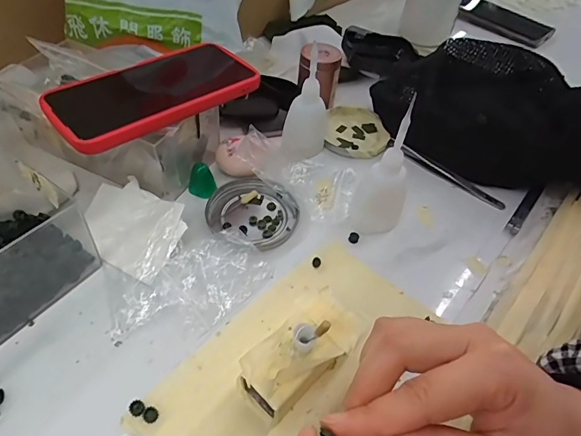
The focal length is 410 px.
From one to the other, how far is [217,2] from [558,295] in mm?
444

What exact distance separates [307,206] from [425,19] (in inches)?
17.41

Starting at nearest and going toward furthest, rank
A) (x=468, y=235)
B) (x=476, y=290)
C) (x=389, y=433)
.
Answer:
(x=389, y=433) → (x=476, y=290) → (x=468, y=235)

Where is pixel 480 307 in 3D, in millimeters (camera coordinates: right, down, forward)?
(149, 70, 318)

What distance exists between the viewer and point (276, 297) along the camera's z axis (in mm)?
311

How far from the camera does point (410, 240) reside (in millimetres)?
357

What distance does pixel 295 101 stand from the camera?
1.250 ft

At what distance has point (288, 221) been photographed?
36.2cm

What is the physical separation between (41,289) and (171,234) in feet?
0.310

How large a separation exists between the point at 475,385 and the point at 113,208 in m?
0.287

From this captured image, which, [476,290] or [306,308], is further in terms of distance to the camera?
[476,290]

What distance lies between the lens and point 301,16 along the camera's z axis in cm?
58.6

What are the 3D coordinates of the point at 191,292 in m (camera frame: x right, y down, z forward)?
(-0.072, 0.054, 0.296)

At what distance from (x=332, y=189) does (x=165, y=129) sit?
6.18 inches

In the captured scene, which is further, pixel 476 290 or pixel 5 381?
pixel 476 290

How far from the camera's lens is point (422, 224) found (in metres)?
0.371

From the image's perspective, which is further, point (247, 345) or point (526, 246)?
point (526, 246)

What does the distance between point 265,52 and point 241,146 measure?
9.00 inches

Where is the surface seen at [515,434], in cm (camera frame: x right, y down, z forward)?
(9.8, 9.4, 17.8)

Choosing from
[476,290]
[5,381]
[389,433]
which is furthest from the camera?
[476,290]

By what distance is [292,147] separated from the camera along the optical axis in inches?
15.97

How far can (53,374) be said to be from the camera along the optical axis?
0.262m

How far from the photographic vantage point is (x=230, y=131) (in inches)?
17.27
